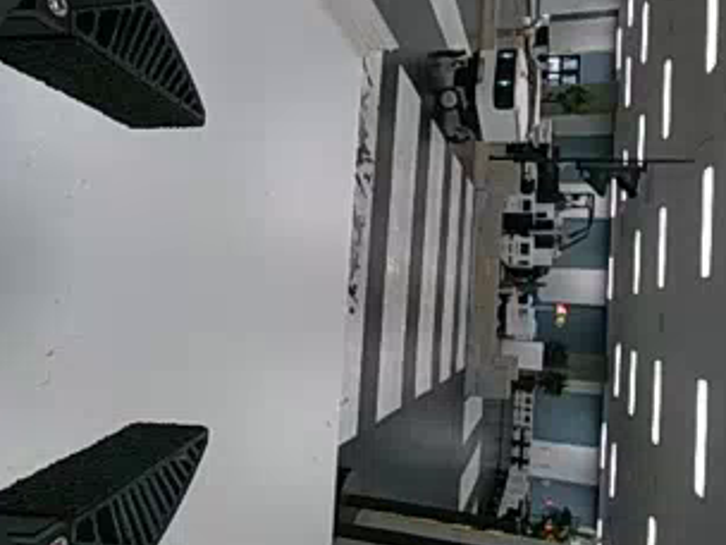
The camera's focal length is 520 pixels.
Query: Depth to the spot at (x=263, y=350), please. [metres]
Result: It's roughly 0.46 meters from the lens.
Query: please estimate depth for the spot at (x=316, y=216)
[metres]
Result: Roughly 0.55 meters.
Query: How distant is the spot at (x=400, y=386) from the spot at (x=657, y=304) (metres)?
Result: Roughly 6.18 meters.
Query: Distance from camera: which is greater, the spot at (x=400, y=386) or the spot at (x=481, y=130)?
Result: The spot at (x=481, y=130) is more distant.
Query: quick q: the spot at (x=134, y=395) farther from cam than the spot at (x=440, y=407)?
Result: no
